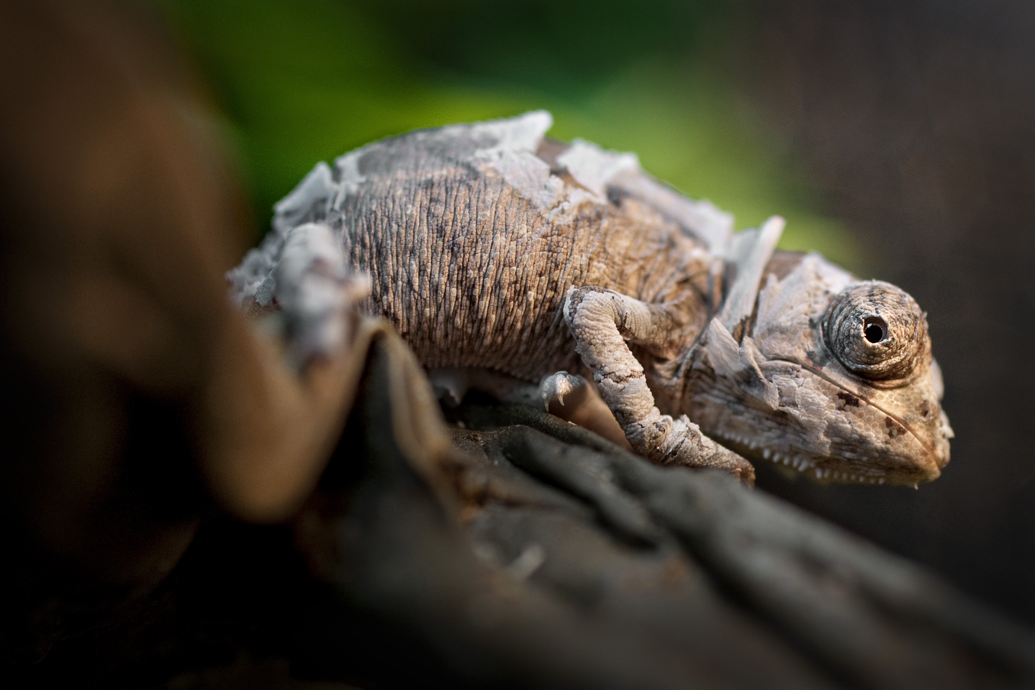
narrower than 4.6 cm, the chameleon? Write 1 for yes and 0 for no.
=> 1
How far from the camera would you say the chameleon is in centimeters? No need to be exact.
=> ~8 cm
